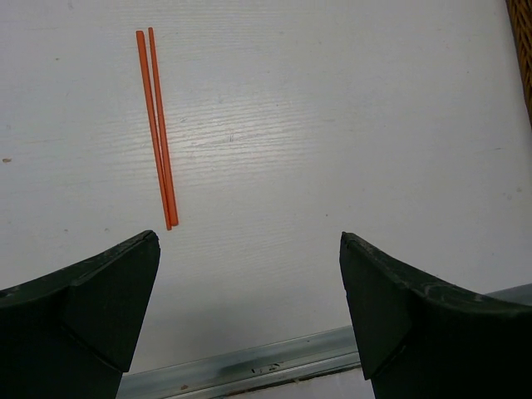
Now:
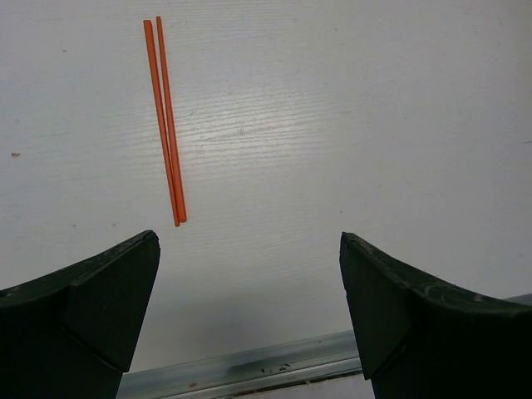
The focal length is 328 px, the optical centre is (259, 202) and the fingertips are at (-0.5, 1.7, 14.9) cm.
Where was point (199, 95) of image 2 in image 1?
[190, 103]
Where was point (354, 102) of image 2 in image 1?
[338, 111]
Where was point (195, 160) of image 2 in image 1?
[186, 166]
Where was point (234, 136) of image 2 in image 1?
[224, 143]
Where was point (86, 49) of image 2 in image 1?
[78, 57]
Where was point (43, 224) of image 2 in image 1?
[35, 228]
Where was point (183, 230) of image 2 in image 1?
[175, 234]
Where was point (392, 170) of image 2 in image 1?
[375, 175]
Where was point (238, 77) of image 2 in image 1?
[228, 86]
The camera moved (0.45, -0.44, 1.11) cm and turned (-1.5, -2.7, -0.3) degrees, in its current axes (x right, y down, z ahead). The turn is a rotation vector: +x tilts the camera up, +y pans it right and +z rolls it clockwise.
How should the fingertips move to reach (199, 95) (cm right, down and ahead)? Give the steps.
In image 1: (190, 103)
Lens distortion: small
Without the rotation = (190, 103) rotated by (1.5, 2.7, 0.3) degrees = (206, 94)
Parallax in x = 206 − 199 = 7 px, too small to triangulate
Estimated depth ≈ 30.1 cm
Right of the camera = (x − centre x) × depth / focal length = (199 − 259) × 30.1 / 328 = -5.5 cm
Down from the camera = (y − centre y) × depth / focal length = (95 − 202) × 30.1 / 328 = -9.8 cm
Offset = (right, down, depth) − fingertips = (-5.5, -9.8, 30.1) − (-0.5, 1.7, 14.9) = (-5.0, -11.5, 15.2) cm
Would the fingertips close on that exact spot? no
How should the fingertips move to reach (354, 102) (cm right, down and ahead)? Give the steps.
In image 1: (338, 111)
Lens distortion: small
Without the rotation = (338, 111) rotated by (1.5, 2.7, 0.3) degrees = (356, 101)
Parallax in x = 356 − 354 = 2 px, too small to triangulate
Estimated depth ≈ 31.7 cm
Right of the camera = (x − centre x) × depth / focal length = (354 − 259) × 31.7 / 328 = 9.2 cm
Down from the camera = (y − centre y) × depth / focal length = (102 − 202) × 31.7 / 328 = -9.7 cm
Offset = (right, down, depth) − fingertips = (9.2, -9.7, 31.7) − (-0.5, 1.7, 14.9) = (9.7, -11.4, 16.8) cm
Would the fingertips close on that exact spot? no
